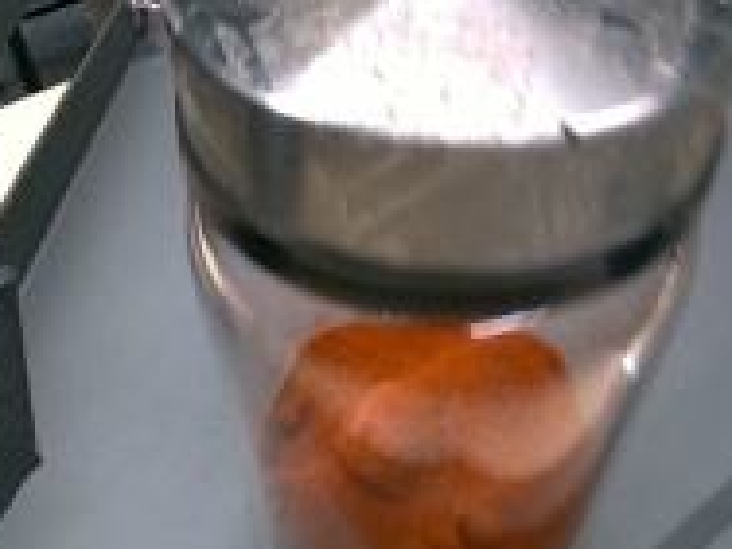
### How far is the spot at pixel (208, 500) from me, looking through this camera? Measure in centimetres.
17.8 cm

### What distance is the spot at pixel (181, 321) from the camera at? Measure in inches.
8.3 in

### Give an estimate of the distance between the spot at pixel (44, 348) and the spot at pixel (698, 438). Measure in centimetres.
15.3 cm

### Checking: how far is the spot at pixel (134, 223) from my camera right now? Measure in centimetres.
23.1 cm

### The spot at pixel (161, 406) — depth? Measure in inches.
7.6 in

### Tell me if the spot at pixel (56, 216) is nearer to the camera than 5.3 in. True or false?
false

